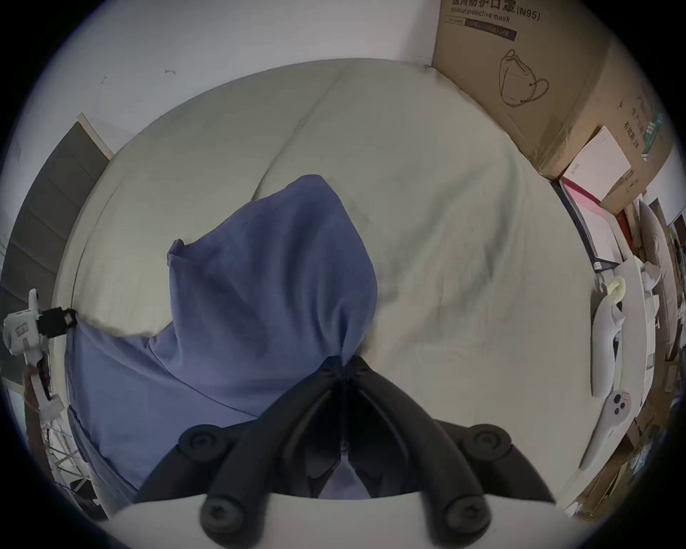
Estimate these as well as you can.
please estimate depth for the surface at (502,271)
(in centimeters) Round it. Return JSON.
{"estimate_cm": 14}
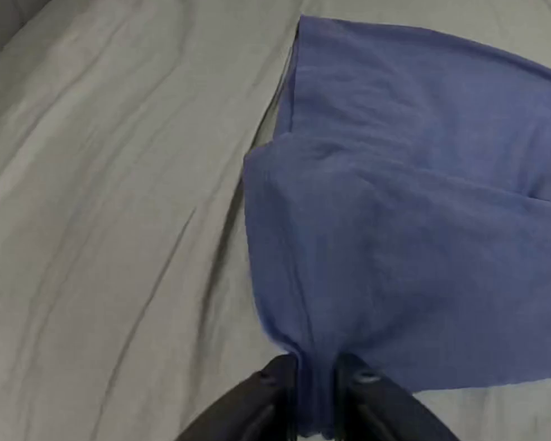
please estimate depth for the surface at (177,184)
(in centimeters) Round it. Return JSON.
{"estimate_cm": 22}
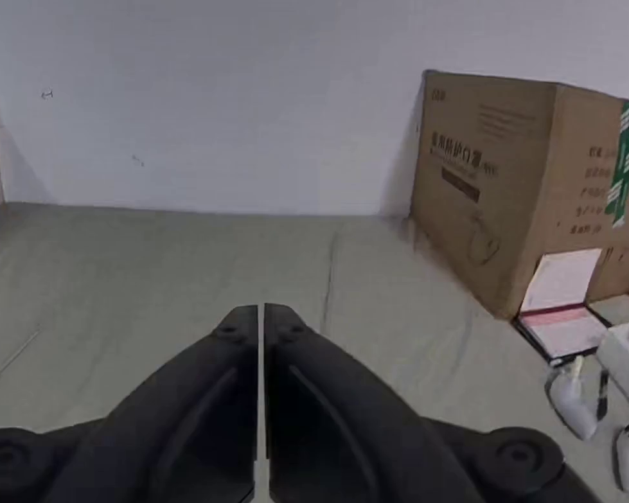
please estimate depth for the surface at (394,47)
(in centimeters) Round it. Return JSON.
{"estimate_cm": 100}
